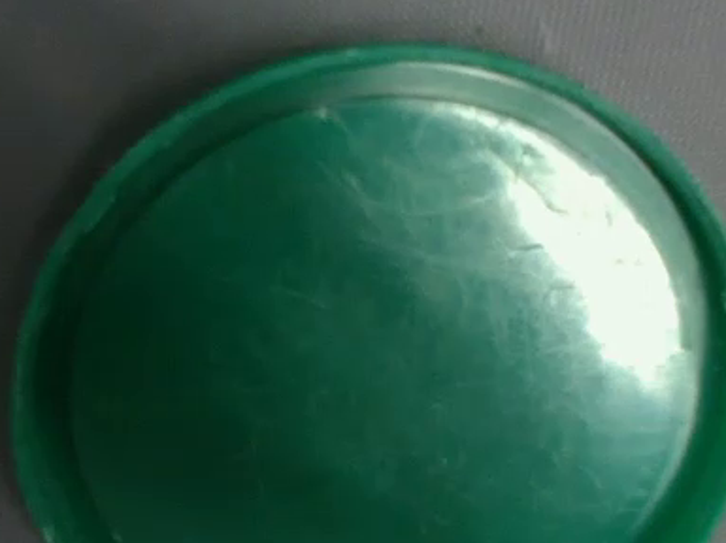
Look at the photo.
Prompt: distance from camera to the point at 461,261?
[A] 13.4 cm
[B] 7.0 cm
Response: A

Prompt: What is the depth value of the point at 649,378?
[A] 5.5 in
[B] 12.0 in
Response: A

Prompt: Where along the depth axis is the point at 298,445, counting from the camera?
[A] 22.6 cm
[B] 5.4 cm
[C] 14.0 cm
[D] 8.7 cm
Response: C

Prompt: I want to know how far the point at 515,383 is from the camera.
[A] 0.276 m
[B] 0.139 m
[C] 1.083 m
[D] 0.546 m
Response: B

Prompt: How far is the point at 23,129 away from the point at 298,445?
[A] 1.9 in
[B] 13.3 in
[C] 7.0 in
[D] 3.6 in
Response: A

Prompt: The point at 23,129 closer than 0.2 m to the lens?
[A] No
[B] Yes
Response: B

